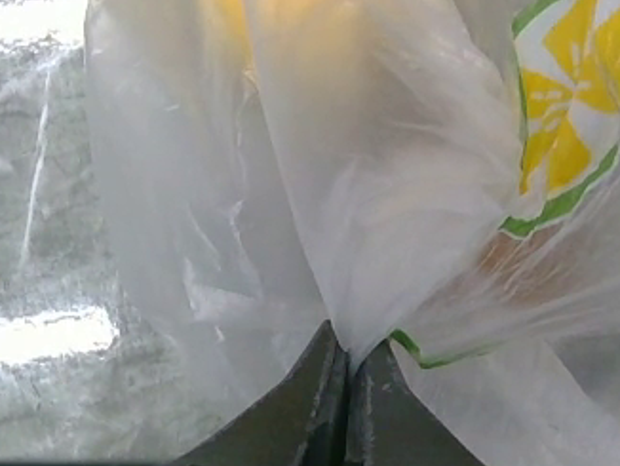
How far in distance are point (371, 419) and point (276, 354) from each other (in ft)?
0.471

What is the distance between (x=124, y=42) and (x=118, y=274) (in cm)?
6.8

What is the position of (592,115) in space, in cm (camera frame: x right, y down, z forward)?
(8.9, -3.7, 22.8)

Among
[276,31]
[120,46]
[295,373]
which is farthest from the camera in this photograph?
[120,46]

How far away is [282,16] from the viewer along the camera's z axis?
200 mm

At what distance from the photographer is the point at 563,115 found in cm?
22.5

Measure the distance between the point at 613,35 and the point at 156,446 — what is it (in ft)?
0.643

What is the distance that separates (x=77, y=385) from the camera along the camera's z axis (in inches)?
9.28

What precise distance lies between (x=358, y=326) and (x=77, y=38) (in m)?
0.131

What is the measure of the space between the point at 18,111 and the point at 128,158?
0.107 feet

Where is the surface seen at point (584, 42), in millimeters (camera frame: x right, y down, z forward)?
(86, -60, 227)

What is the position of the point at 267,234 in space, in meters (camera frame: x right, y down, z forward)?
(-0.012, 0.001, 0.224)

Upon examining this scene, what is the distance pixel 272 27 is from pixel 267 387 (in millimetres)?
112

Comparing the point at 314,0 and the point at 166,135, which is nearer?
the point at 314,0

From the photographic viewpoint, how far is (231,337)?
23.7cm

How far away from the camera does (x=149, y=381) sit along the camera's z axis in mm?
238

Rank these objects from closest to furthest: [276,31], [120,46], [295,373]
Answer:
1. [295,373]
2. [276,31]
3. [120,46]

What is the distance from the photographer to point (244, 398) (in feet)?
0.795

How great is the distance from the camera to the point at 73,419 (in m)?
0.238

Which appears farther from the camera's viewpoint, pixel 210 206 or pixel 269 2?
pixel 210 206

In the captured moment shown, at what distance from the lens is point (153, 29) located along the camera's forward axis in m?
0.219

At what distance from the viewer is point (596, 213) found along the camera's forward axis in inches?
9.19

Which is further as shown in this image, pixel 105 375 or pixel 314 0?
pixel 105 375
